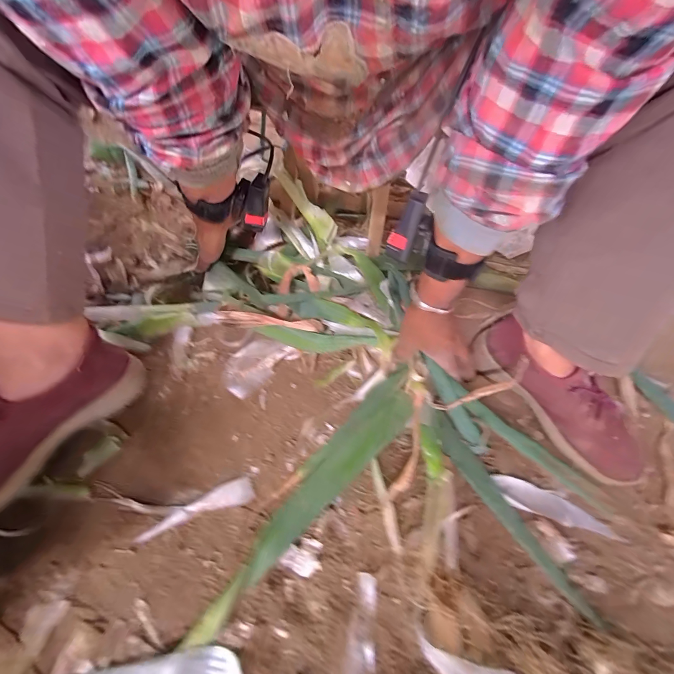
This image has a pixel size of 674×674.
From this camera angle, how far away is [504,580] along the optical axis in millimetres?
317

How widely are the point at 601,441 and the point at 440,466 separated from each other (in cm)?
18.5

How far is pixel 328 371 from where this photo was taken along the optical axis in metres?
0.435

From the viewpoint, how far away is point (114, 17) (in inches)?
6.81

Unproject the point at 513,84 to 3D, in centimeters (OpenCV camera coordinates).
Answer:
(10.5, -15.0, 18.8)

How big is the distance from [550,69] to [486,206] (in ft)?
0.261

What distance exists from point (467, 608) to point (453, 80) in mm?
459

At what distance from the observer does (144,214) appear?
59.1 centimetres

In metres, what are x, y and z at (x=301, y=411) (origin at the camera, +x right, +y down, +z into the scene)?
(-0.045, 0.096, 0.406)

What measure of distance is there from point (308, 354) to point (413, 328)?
0.150 meters

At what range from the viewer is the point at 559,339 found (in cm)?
33.5

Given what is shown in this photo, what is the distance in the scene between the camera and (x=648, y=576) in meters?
0.309

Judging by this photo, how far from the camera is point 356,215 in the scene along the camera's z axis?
2.019 ft

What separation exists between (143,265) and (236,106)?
14.16 inches

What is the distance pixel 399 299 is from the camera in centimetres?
41.0

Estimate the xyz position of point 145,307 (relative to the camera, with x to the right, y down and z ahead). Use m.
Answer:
(-0.293, -0.044, 0.483)

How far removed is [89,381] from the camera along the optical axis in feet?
1.179

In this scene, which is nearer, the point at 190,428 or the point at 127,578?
the point at 127,578

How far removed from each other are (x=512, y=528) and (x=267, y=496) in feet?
0.856

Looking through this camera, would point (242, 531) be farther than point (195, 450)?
No
